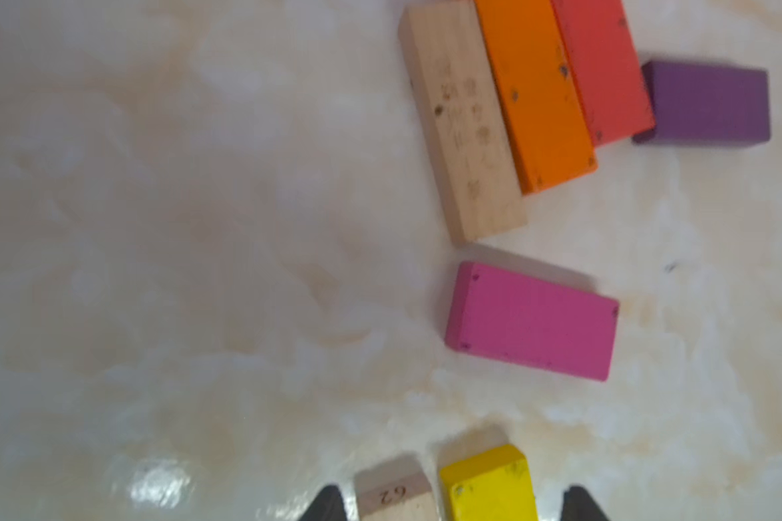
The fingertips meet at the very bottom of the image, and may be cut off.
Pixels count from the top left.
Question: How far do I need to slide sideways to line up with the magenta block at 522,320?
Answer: Right 2.4 centimetres

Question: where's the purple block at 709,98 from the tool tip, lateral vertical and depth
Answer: Right 10.3 centimetres / up 5.9 centimetres / forward 12.6 centimetres

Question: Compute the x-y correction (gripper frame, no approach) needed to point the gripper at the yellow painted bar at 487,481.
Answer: Right 1.1 centimetres / down 4.2 centimetres

